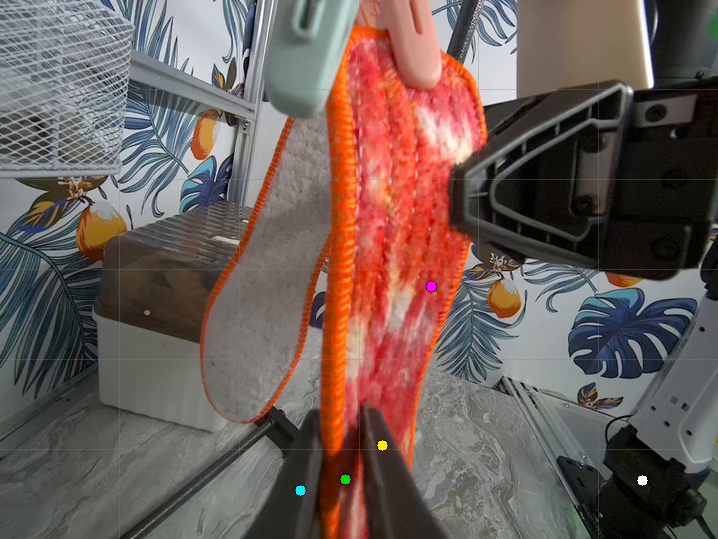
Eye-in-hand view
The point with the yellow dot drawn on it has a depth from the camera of 3.0 inches.
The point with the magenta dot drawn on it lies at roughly 3.9 inches from the camera.
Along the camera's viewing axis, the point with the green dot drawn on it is 3.1 inches out.
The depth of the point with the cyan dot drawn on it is 2.5 inches.
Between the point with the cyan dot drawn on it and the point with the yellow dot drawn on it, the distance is 0.9 inches.
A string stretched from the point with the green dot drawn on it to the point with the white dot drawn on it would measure 20.9 inches.
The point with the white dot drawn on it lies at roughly 16.3 inches from the camera.
